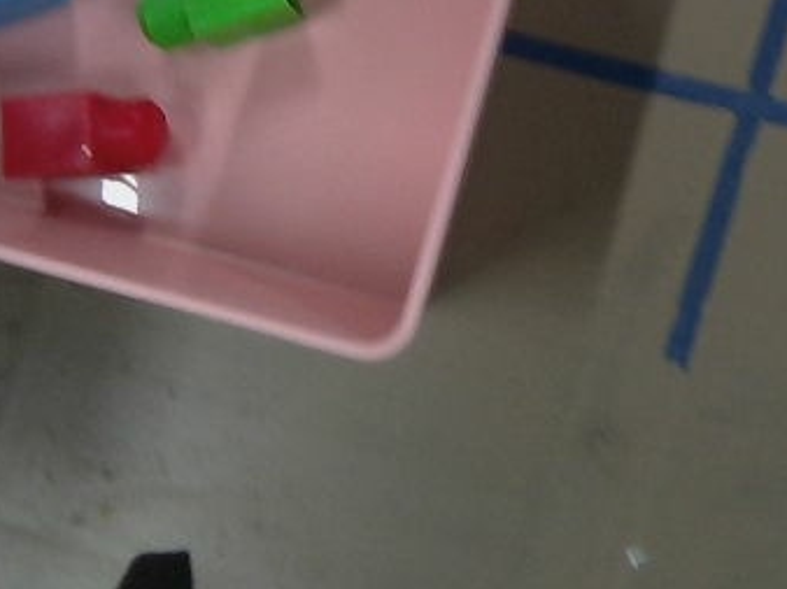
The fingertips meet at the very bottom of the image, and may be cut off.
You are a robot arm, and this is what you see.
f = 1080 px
tcp to the red block near x=68, y=133 along the approach axis, how far
Report lengths in centimetres. Roughly is fine. Just the number. Answer: 25
left or right of the gripper, the red block near x=68, y=133? Answer: left
